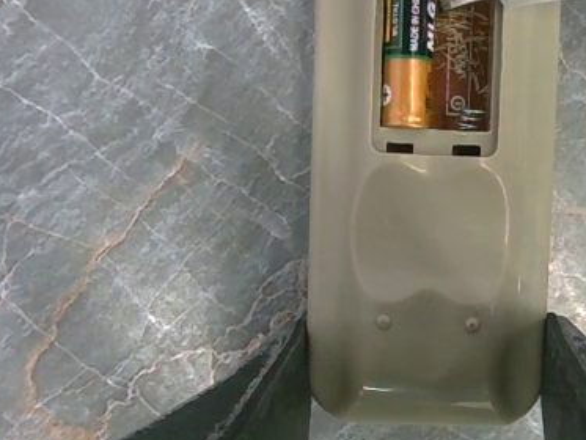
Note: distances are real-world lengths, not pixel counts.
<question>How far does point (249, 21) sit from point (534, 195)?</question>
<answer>71 millimetres</answer>
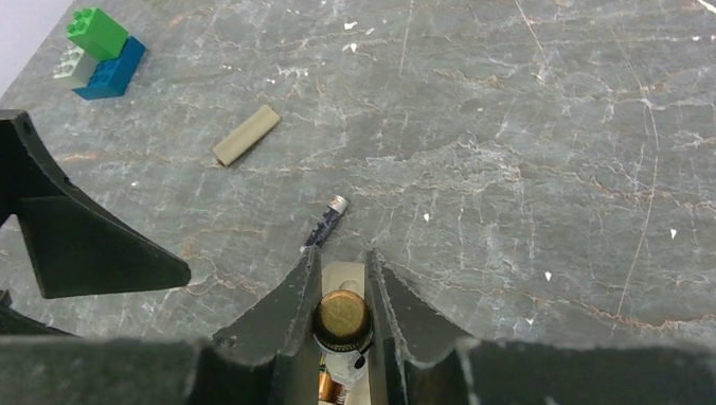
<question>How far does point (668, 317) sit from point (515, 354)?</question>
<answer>208 millimetres</answer>
